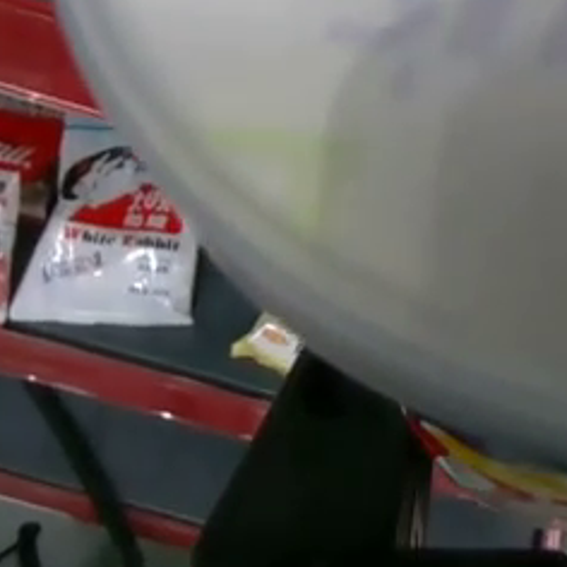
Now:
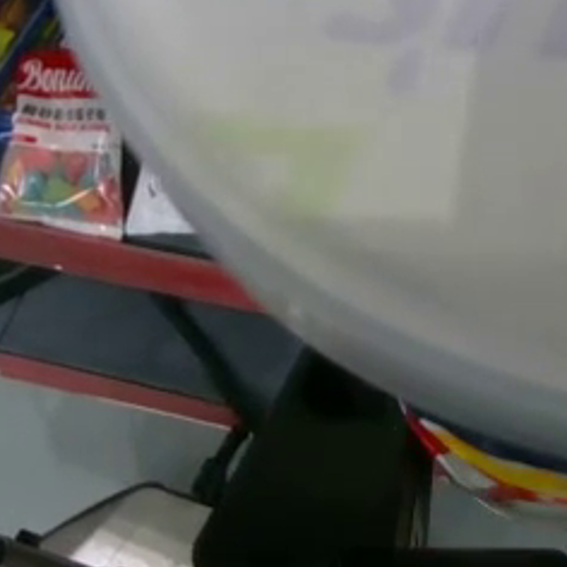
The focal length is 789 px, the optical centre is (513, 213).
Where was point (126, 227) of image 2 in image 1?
[10, 311]
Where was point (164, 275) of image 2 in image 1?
[47, 365]
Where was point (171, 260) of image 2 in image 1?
[59, 351]
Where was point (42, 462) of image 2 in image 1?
out of view
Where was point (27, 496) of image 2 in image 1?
out of view
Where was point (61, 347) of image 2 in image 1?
out of view
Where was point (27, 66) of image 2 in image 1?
out of view
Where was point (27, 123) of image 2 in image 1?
out of view
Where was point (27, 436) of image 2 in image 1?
out of view
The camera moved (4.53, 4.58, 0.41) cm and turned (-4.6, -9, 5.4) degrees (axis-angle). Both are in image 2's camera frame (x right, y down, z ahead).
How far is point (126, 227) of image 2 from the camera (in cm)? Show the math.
Match in image 1: (10, 311)
Lens distortion: small
Without the rotation = (10, 311) rotated by (4.6, 9, -5.4) degrees = (180, 279)
Shift in x = 180 - 126 = 54 px
Pixels from centre = 180 - 513 = -333 px
Depth = (focal length × move right - pixels from centre × move ahead) / shift = (789 × 4.53 - (-333) × 0.41) / 54 = (3574.17 - (-136.53)) / 54 = 3710.7 / 54 = 68.7 cm
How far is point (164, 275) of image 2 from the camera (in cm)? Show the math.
Match in image 1: (47, 365)
Lens distortion: small
Without the rotation = (47, 365) rotated by (4.6, 9, -5.4) degrees = (218, 325)
Shift in x = 218 - 164 = 54 px
Pixels from centre = 218 - 513 = -295 px
Depth = (focal length × move right - pixels from centre × move ahead) / shift = (789 × 4.53 - (-295) × 0.41) / 54 = (3574.17 - (-120.95)) / 54 = 3695.12 / 54 = 68.4 cm
